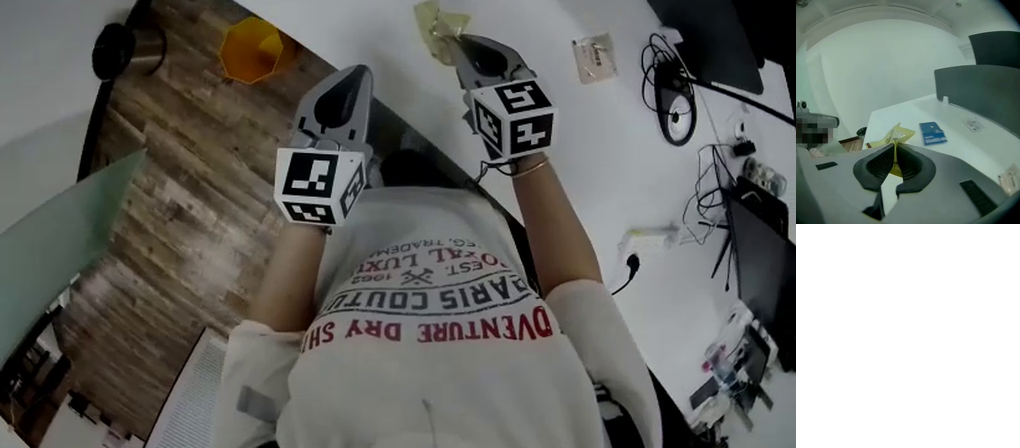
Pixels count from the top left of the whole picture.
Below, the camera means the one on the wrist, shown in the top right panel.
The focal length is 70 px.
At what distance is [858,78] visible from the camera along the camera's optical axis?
0.90 meters

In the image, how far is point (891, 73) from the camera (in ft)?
3.64

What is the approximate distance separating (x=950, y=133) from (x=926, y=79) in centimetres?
147.2

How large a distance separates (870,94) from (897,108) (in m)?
0.85

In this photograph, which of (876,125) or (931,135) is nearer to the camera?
(931,135)

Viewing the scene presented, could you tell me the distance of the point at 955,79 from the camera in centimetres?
34.0

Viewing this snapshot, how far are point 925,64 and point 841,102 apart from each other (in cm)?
195.9

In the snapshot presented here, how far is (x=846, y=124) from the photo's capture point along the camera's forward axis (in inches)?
40.59

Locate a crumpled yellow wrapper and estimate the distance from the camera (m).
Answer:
[898, 133], 0.118 m

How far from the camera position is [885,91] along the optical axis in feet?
3.86

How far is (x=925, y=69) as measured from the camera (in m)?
1.35

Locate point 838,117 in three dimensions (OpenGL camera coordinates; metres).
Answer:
(-1.412, -0.116, -0.927)

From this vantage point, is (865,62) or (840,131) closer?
(865,62)

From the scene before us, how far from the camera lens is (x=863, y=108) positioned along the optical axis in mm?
1102

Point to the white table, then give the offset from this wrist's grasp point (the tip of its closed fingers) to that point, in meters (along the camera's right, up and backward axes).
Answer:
(902,111), offset (-0.020, 0.056, -0.391)

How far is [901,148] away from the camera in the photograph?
0.312 ft

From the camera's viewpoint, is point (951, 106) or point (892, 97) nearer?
point (951, 106)

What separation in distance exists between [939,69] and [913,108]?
0.35 m

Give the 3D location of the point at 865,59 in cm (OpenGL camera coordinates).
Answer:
(-73.2, 95.4, -83.7)
